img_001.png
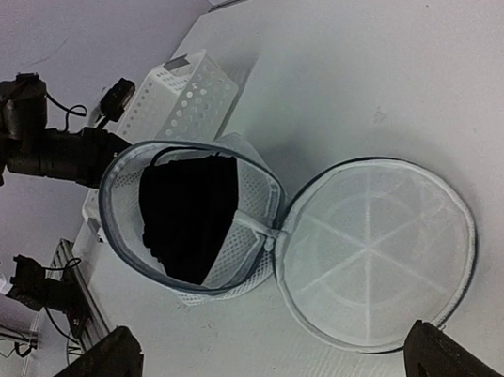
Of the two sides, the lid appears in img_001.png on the right.
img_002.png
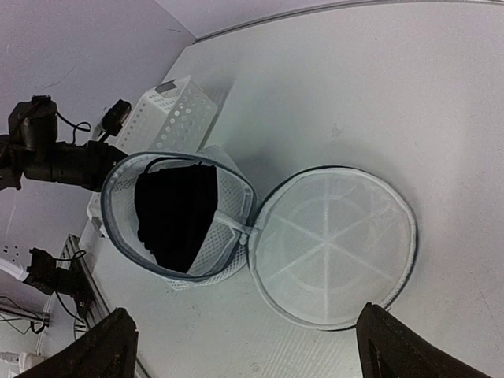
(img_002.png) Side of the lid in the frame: right.
